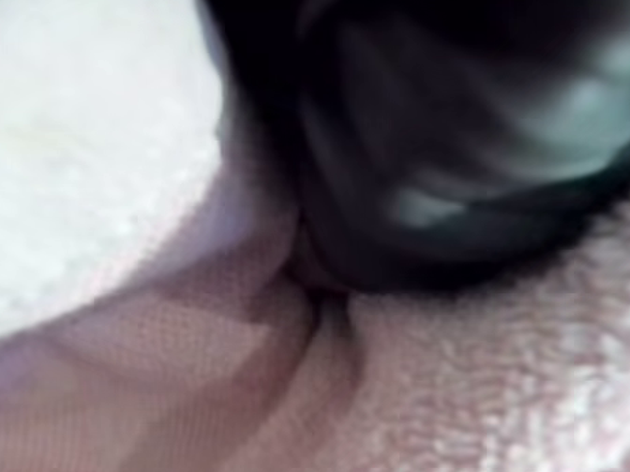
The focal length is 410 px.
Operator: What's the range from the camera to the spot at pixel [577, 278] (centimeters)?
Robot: It's roughly 6.9 cm from the lens.
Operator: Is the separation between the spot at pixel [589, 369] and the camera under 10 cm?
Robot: yes
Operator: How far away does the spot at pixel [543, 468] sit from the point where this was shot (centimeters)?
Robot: It's roughly 6.3 cm from the lens.
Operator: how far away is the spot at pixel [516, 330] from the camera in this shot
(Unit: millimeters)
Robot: Roughly 71 mm from the viewpoint.
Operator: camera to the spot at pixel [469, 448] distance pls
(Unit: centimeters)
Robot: It's 6.7 cm away.
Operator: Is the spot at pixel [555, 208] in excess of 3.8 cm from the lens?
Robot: yes
